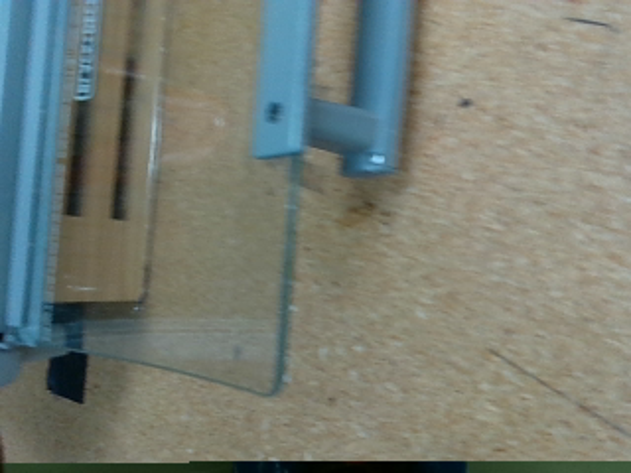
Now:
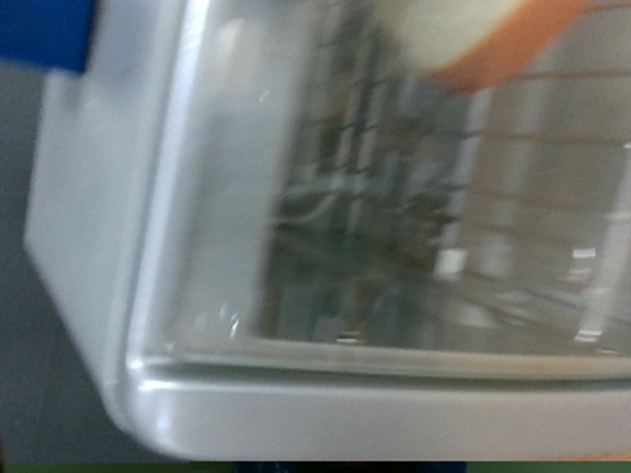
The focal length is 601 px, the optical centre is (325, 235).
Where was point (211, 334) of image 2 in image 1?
out of view
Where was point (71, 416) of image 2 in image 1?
out of view
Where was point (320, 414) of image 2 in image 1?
out of view
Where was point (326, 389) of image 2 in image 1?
out of view
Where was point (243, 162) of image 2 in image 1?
out of view
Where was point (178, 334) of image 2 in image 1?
out of view
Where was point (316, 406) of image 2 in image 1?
out of view
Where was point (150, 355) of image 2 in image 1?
out of view
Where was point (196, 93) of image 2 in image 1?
out of view
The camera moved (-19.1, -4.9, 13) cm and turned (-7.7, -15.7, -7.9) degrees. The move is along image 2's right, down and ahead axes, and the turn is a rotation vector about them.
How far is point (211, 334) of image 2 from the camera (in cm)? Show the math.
Same point in image 1: out of view, so can't triangulate
Depth: about 12.5 cm
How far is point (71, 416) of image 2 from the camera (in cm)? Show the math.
Same point in image 1: out of view, so can't triangulate
Depth: about 59.0 cm
